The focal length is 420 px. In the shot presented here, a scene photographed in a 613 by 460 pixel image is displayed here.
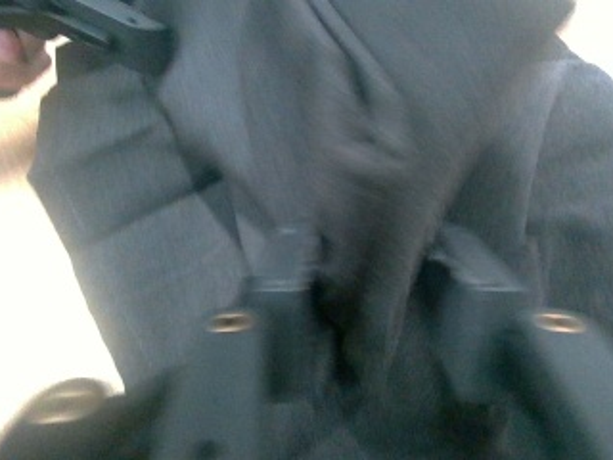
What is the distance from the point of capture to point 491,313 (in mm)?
72

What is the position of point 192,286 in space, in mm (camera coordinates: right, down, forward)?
(-45, 23, 170)

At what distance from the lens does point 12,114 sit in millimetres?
350

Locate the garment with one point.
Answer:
[385, 192]

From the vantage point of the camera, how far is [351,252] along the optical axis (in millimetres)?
99

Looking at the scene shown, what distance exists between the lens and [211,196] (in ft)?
0.615

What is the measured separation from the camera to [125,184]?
7.75 inches

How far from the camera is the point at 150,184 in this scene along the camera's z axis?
19.6 centimetres

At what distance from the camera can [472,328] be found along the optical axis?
73mm

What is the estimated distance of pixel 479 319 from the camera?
7.2 cm
